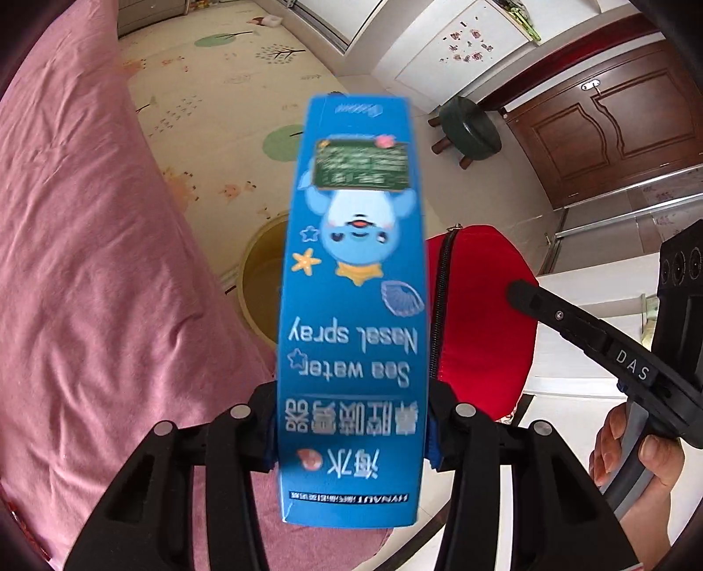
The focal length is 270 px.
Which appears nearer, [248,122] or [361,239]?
[361,239]

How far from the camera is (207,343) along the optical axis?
7.47 inches

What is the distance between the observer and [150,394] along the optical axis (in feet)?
0.504

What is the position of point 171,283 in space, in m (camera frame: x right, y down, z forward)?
(-0.148, -0.009, 0.185)

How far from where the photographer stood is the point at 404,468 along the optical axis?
0.220 feet

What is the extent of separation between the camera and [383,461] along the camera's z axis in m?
0.067

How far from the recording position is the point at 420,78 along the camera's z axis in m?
0.929

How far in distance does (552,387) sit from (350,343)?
1501mm

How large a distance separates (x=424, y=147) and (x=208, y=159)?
927mm

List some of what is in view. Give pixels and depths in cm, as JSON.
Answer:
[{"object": "blue nasal-spray box", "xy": [352, 308], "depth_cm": 7.5}]

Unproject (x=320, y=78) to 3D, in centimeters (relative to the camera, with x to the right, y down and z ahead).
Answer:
(-13.7, -91.8, 87.9)

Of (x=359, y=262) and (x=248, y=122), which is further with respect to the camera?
(x=248, y=122)

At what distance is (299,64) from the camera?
842mm

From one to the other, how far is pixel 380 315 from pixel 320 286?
19 millimetres

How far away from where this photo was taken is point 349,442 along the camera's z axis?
0.068 meters

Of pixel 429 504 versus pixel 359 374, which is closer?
pixel 359 374

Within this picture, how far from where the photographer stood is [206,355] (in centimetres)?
18.5

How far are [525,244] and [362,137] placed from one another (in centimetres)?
171.4
